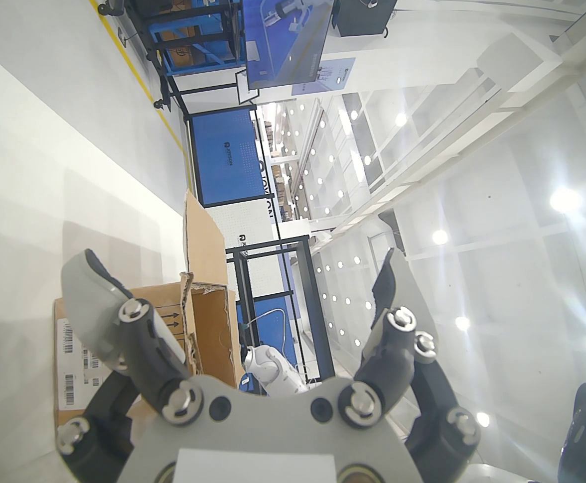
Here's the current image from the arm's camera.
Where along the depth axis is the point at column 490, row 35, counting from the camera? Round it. Its depth is about 3.4 m.
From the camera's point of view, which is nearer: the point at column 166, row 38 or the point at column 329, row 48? That's the point at column 166, row 38.
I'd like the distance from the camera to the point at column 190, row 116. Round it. Close to 3.6 m.
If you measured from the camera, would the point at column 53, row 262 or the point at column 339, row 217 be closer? The point at column 53, row 262 is nearer the lens.
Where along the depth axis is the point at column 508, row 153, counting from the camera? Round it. Close to 4.8 m.
